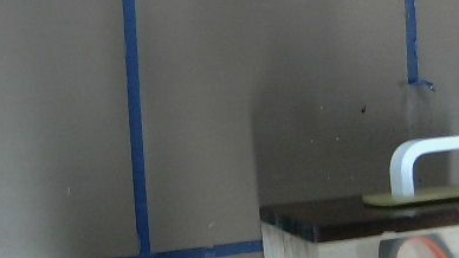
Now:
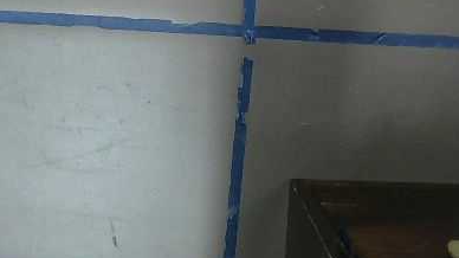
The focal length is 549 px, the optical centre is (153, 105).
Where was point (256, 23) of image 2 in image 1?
[153, 248]
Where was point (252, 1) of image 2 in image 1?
[146, 228]
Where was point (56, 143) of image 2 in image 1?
out of view
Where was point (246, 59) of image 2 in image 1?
out of view
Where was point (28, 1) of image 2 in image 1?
out of view
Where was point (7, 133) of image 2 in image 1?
out of view
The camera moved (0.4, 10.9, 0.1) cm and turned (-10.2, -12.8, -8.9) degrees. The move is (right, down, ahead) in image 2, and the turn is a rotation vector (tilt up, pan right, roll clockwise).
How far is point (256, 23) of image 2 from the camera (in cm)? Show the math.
In image 1: (153, 248)
Lens distortion: small
With the camera's turn undone = (153, 248) rotated by (10.2, 12.8, 8.9) degrees = (261, 157)
Parallax in y = 157 − 23 = 134 px
Pixels from centre = 157 − 105 = 52 px
Depth = (focal length × move down − pixels from centre × move ahead) ÷ parallax = (549 × 10.9 − 52 × 0.1) ÷ 134 = (5984.1 − 5.2) ÷ 134 = 5978.9 ÷ 134 = 44.6 cm
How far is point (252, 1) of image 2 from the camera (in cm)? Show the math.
In image 1: (146, 228)
Lens distortion: small
With the camera's turn undone = (146, 228) rotated by (10.2, 12.8, 8.9) degrees = (257, 137)
Parallax in y = 137 − 1 = 136 px
Pixels from centre = 137 − 105 = 32 px
Depth = (focal length × move down − pixels from centre × move ahead) ÷ parallax = (549 × 10.9 − 32 × 0.1) ÷ 136 = (5984.1 − 3.2) ÷ 136 = 5980.9 ÷ 136 = 44.0 cm
